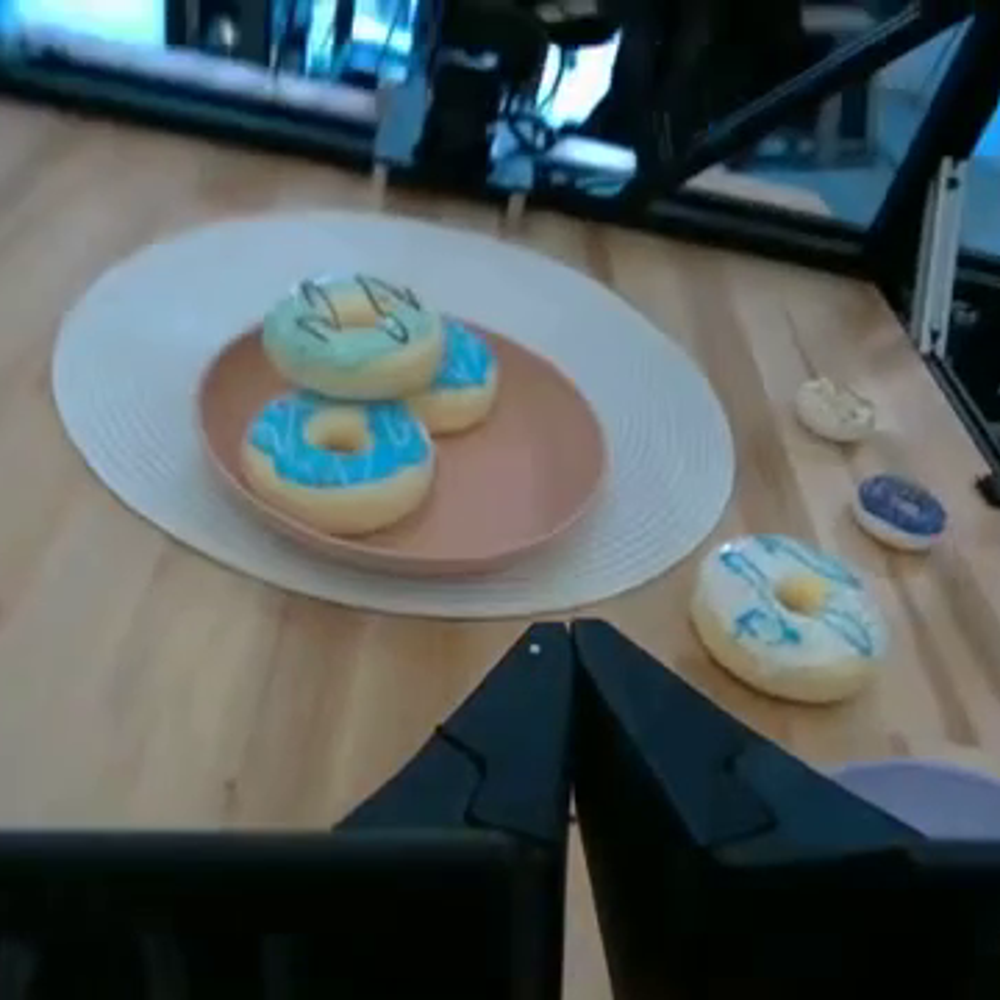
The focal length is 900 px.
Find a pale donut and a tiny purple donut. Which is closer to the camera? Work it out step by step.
Pale donut: at (354, 334), depth ≈ 39.8 cm
Tiny purple donut: at (895, 501), depth ≈ 48.2 cm
Compare the depths: 39.8 < 48.2
Closer to the camera: pale donut
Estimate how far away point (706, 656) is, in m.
0.388
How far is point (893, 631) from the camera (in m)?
0.425
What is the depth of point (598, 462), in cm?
43.4
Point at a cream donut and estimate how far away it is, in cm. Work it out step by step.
Location: (784, 615)
Opposite edges: (701, 567), (873, 670)
Size in pixels = √((873 - 701)² + (670 - 567)²) = 200 px
Physical size ≈ 8.0 cm
Distance from the camera = focal length × physical size / size in pixels = 900 × 8.0 / 200 = 36.0 cm
